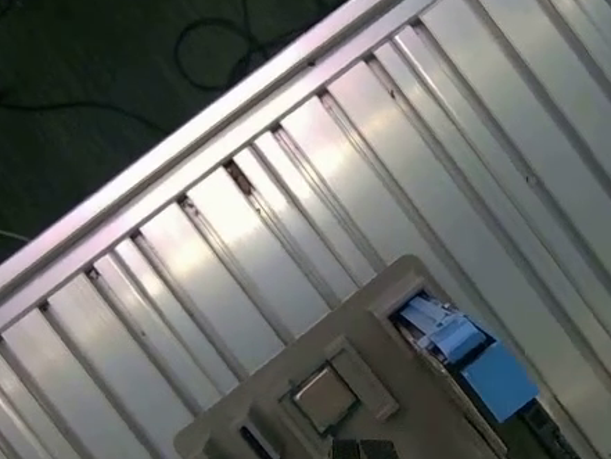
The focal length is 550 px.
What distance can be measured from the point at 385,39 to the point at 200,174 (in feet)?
0.514

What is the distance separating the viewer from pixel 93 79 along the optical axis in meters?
1.227

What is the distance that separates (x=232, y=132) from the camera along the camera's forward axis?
37.8cm

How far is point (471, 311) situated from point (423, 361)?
5.1 centimetres

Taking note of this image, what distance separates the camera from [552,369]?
36.7cm

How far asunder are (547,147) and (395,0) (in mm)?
146

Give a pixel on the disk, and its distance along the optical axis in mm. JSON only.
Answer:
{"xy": [502, 384], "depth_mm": 210}

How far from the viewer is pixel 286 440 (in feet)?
1.183

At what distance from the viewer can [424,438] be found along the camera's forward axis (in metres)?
0.360

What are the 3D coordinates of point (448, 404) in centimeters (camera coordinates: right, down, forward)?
(9.4, 11.5, 35.4)

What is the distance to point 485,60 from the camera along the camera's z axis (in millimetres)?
377

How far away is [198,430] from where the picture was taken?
0.364 m

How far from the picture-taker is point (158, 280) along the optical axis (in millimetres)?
377

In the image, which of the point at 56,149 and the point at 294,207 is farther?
the point at 56,149

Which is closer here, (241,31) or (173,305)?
(173,305)

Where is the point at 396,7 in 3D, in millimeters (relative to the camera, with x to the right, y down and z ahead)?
(63, -151, 378)

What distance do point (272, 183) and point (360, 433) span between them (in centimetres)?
17.8

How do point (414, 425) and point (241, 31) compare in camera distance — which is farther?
point (241, 31)
